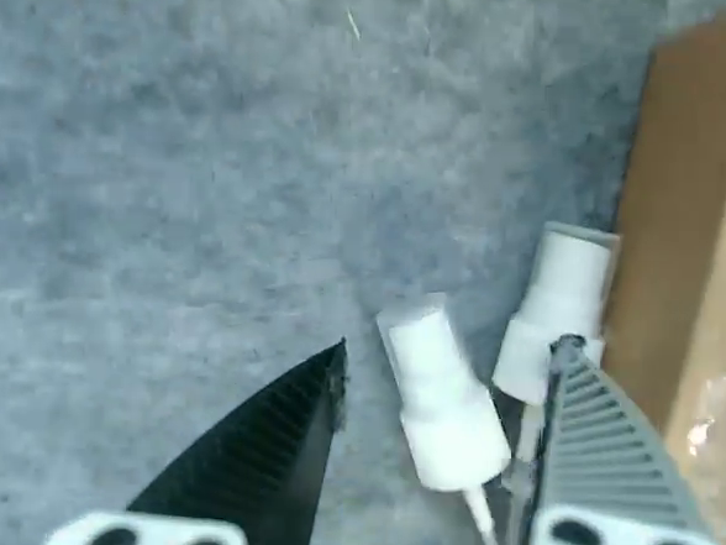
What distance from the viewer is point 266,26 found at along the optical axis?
12.4 cm

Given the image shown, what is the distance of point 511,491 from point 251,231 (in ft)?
0.312

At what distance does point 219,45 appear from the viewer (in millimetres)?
124

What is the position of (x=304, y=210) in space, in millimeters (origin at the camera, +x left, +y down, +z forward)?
(14, -15, 132)

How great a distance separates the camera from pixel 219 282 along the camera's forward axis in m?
0.134

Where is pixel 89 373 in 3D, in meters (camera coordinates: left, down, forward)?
(0.067, 0.025, 0.136)

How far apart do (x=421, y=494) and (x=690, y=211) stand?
0.094 metres

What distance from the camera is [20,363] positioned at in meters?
0.135

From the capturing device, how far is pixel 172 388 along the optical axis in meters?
0.138

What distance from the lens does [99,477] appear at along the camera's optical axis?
0.141 meters

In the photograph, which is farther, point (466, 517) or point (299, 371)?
point (466, 517)

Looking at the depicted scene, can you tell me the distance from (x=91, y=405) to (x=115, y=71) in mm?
79

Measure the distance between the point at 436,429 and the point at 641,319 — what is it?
49mm

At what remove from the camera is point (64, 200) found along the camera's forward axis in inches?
5.05

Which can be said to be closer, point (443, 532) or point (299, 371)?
point (299, 371)

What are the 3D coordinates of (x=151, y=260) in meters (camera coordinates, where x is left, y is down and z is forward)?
(0.050, -0.003, 0.132)

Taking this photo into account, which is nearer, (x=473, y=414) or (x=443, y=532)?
(x=473, y=414)

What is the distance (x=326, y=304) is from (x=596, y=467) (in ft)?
0.232

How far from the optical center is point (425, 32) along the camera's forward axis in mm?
126

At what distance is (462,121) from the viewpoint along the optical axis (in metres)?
0.130

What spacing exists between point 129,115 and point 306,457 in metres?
0.084
